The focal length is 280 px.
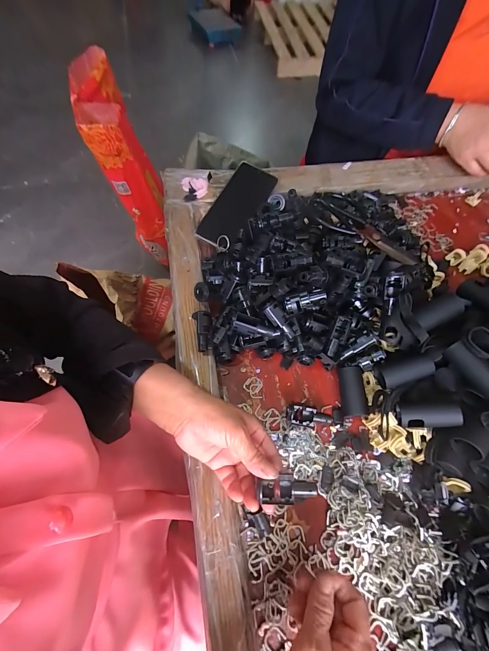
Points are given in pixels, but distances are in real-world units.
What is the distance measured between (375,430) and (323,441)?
67 mm

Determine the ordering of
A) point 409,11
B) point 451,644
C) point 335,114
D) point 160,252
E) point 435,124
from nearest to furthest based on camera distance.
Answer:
point 451,644
point 409,11
point 435,124
point 335,114
point 160,252

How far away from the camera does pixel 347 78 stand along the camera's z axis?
0.51 meters

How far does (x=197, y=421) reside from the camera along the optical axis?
262 millimetres

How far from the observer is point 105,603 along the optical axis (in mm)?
232

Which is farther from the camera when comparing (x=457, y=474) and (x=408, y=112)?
(x=408, y=112)

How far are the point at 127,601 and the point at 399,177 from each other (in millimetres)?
699

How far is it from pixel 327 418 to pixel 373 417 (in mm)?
64

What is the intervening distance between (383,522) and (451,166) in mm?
593

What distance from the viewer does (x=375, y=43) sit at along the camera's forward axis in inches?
18.45

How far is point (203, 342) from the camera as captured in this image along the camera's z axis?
0.36m

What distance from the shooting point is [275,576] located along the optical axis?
0.29 meters

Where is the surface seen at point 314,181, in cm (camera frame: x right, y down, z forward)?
(12.6, -25.9, 50.3)

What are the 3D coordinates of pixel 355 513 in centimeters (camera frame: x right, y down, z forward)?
(12.2, 20.7, 30.8)

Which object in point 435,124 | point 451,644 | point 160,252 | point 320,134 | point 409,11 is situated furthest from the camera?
point 160,252

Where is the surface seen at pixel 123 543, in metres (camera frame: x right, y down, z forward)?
(-0.112, 0.202, 0.259)

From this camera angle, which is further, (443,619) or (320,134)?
(320,134)

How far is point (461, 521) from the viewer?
30.0 centimetres

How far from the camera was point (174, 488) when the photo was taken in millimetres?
368

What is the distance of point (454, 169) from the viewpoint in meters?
0.51

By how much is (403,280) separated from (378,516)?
26.8 cm

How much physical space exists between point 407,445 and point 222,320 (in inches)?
10.75

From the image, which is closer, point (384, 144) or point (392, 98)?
point (392, 98)
